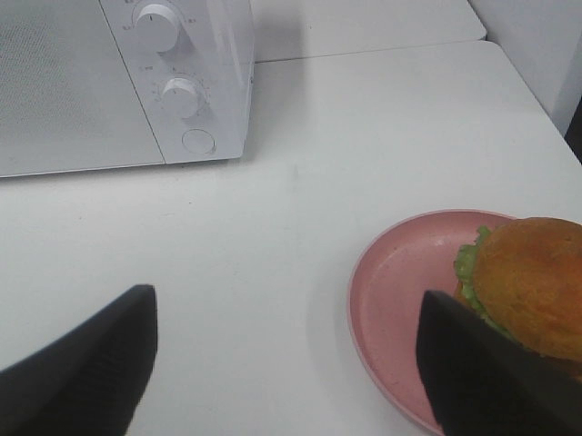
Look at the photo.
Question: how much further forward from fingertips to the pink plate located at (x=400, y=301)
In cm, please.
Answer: 23.8

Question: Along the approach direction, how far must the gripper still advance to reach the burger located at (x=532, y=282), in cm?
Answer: 12.2

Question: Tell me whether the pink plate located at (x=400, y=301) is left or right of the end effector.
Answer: right

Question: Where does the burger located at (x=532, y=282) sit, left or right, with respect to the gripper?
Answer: right

